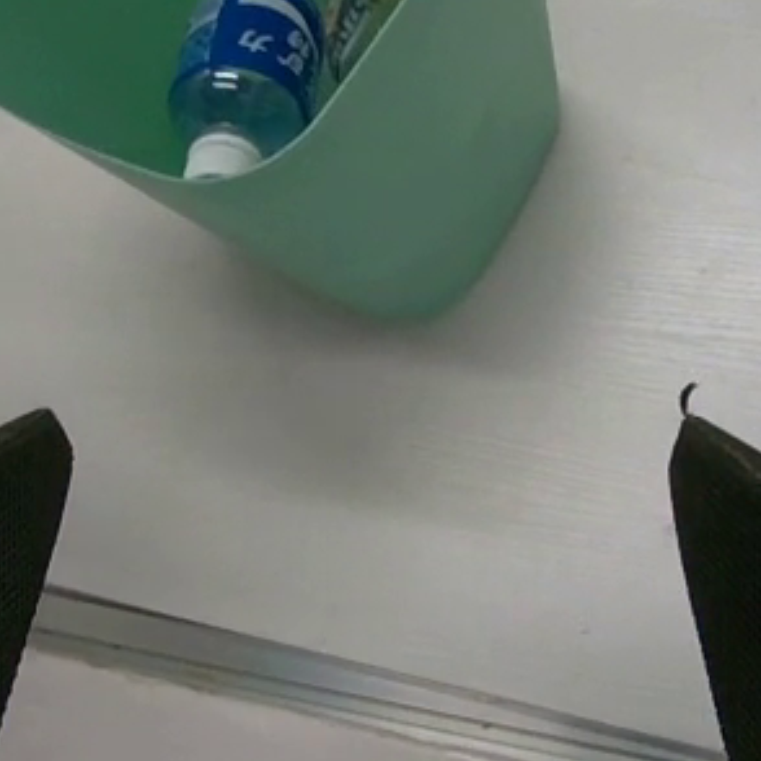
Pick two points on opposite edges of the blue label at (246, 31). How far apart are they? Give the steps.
True span ~ 5.6 cm
Endpoints: (194, 16), (321, 54)
Span in the image = sqrt((321 - 194)**2 + (54 - 16)**2) = 133 px
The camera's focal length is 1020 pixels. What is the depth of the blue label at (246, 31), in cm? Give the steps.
Depth = focal length * true span / span in the image = 1020 * 5.6 / 133 = 42.9 cm
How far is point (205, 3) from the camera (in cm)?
43.9
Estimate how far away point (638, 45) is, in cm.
57.5
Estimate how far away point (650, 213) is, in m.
0.550
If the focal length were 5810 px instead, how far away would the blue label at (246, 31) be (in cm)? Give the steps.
Depth = focal length * true span / span in the image = 5810 * 5.6 / 133 = 244.6 cm
